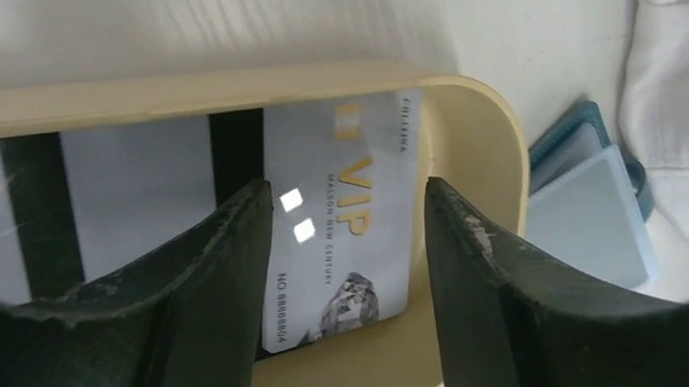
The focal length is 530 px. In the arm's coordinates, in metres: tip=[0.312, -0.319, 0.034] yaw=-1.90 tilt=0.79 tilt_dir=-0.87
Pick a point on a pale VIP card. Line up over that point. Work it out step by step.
Pale VIP card: pixel (339, 143)
Spot straight below the gripper: (330, 177)
Gap right in the picture ≈ 0.003 m
Gap up in the picture ≈ 0.010 m
Picture right, in the arm's axes = (cos(yaw), sin(yaw)) = (cos(-1.90), sin(-1.90)) = (-0.323, -0.946)
Picture up, in the arm's axes = (-sin(yaw), cos(yaw)) = (0.946, -0.323)
Move = gap right × picture right + gap up × picture up = 0.003 × (-0.323, -0.946) + 0.010 × (0.946, -0.323) = (0.008, -0.006) m
Target = tip + move = (0.312, -0.319) + (0.008, -0.006) = (0.320, -0.325) m
Distance to move = √(0.008² + (-0.006)²) = 0.010 m
Lined up to begin with (within 0.02 m)? 0.010 < 0.02, so yes
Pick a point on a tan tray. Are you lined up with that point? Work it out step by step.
Tan tray: pixel (368, 369)
Spot straight below the gripper: (330, 177)
Gap right in the picture ≈ 0.007 m
Gap up in the picture ≈ -0.063 m
Picture right, in the arm's axes = (cos(yaw), sin(yaw)) = (cos(-1.90), sin(-1.90)) = (-0.323, -0.946)
Picture up, in the arm's axes = (-sin(yaw), cos(yaw)) = (0.946, -0.323)
Move = gap right × picture right + gap up × picture up = 0.007 × (-0.323, -0.946) + (-0.063) × (0.946, -0.323) = (-0.062, 0.014) m
Target = tip + move = (0.312, -0.319) + (-0.062, 0.014) = (0.250, -0.305) m
Distance to move = √((-0.062)² + 0.014²) = 0.064 m
Lined up (within 0.02 m)? 0.064 ≥ 0.02, so no
